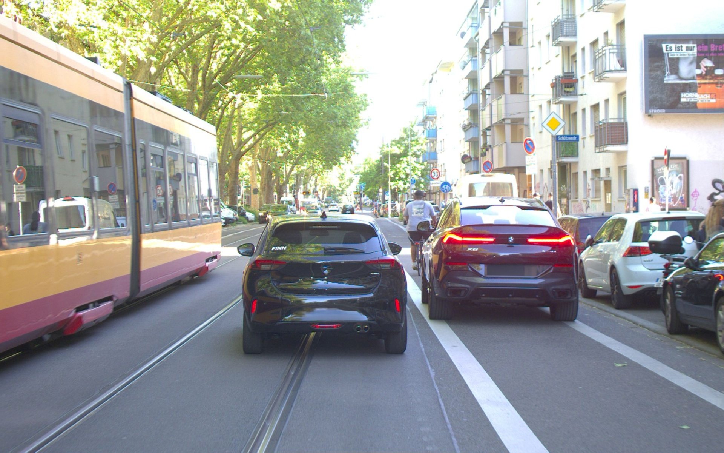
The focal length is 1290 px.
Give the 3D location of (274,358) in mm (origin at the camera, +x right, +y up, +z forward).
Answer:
(-862, -1372, 13076)

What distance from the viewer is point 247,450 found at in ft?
27.0

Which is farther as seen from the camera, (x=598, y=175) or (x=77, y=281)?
(x=598, y=175)

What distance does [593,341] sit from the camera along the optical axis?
15.2 meters

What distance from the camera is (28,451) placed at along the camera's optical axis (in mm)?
8340

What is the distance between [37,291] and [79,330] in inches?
115

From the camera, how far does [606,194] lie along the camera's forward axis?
182 feet

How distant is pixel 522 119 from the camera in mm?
74952

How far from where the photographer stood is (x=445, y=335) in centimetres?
1558

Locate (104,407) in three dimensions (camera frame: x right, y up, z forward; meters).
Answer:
(-2.02, -1.46, 10.23)

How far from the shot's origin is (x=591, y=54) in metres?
58.0

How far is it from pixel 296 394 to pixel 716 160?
124 feet

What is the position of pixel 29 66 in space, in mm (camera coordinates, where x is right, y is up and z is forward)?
(-3064, 1431, 12012)

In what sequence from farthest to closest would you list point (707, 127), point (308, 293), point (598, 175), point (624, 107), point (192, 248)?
point (598, 175) > point (624, 107) > point (707, 127) > point (192, 248) > point (308, 293)

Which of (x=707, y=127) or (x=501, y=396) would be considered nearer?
(x=501, y=396)

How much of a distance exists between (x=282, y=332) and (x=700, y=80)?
35784 mm

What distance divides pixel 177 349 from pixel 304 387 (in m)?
3.55

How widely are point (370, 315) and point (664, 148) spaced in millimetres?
35047

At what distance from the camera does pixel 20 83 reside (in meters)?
11.5

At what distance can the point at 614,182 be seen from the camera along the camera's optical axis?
173 feet

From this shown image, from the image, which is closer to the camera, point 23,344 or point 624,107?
point 23,344

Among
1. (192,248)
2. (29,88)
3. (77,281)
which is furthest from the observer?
(192,248)

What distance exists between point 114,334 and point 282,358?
11.6 feet
